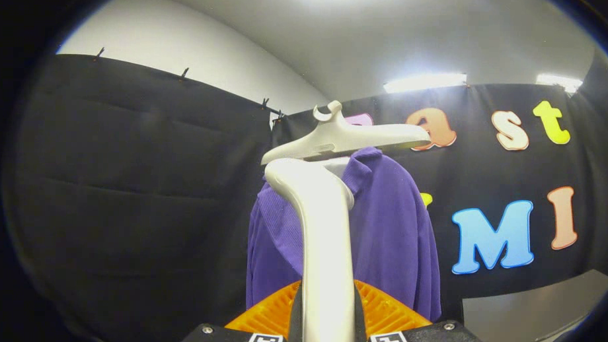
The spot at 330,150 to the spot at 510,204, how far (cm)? About 78.3 cm.
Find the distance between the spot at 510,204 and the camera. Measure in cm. About 55.0 cm.
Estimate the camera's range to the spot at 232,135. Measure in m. About 1.146 m.
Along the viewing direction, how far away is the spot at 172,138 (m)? About 0.848 m.
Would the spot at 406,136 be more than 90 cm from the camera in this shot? No.
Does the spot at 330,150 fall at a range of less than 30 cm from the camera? No.
